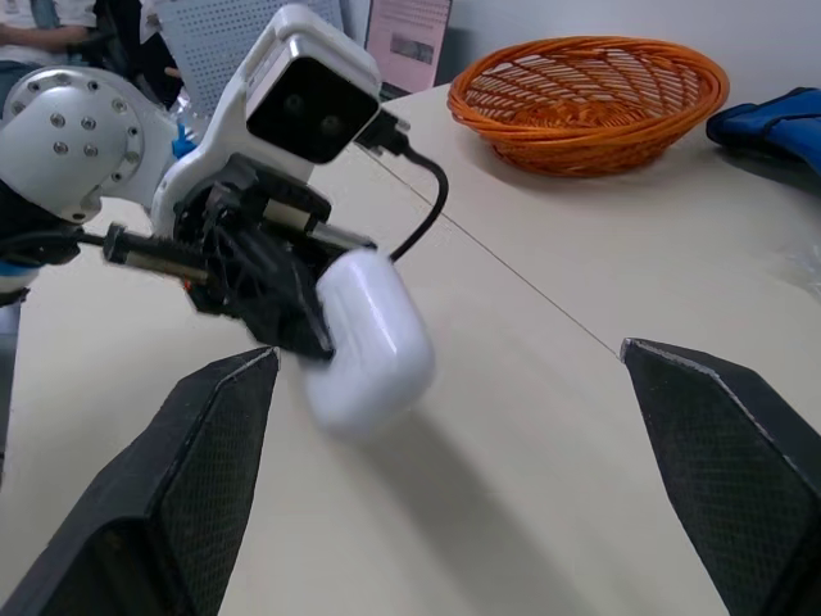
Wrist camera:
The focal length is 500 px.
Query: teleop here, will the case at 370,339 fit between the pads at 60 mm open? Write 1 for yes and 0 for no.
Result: 1
